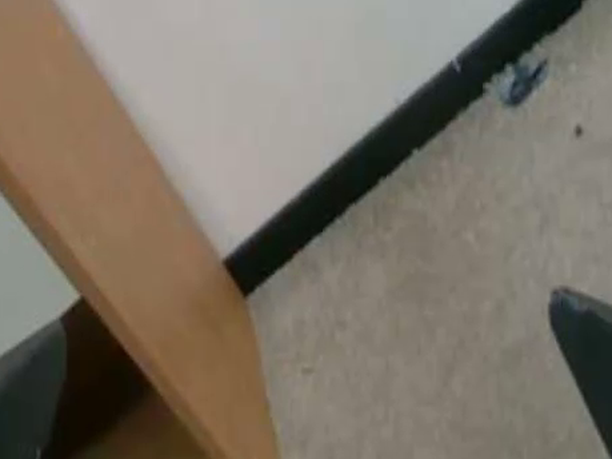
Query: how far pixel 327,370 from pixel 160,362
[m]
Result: Around 0.272 m.
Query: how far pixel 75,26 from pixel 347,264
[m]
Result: Around 0.388 m.
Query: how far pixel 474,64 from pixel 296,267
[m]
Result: Around 0.311 m.
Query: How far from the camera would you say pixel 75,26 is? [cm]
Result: Around 73.0 cm.
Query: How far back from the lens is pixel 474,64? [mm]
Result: Around 889 mm.
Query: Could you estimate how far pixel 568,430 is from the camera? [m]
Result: Around 0.554 m.
